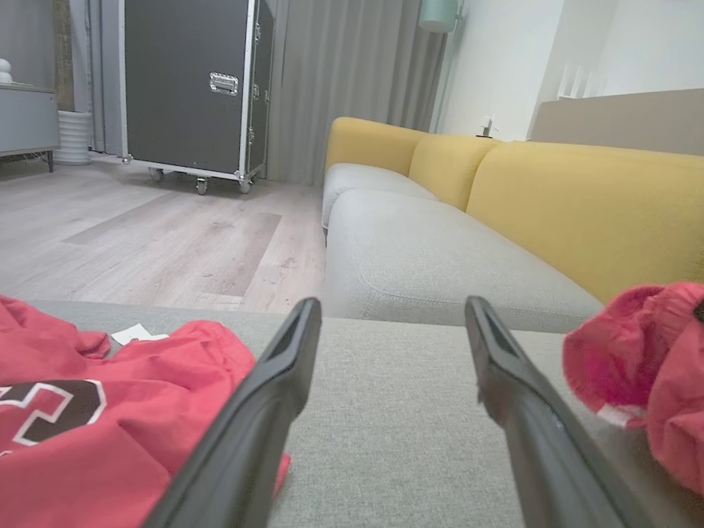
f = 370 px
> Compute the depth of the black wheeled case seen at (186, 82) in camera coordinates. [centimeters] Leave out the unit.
229.8
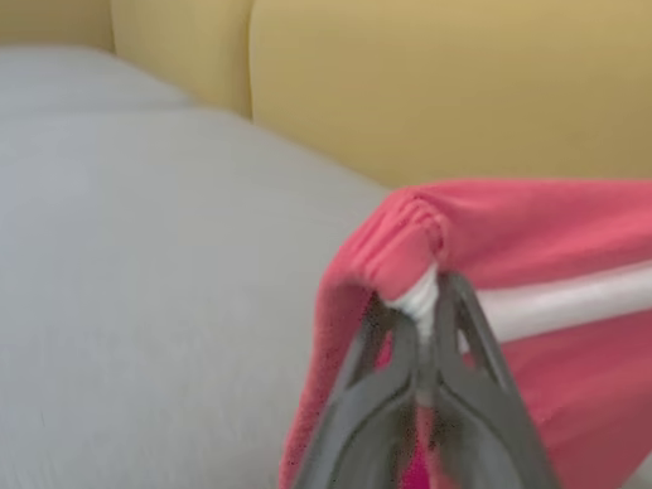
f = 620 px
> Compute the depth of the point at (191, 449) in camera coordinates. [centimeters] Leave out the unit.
42.6
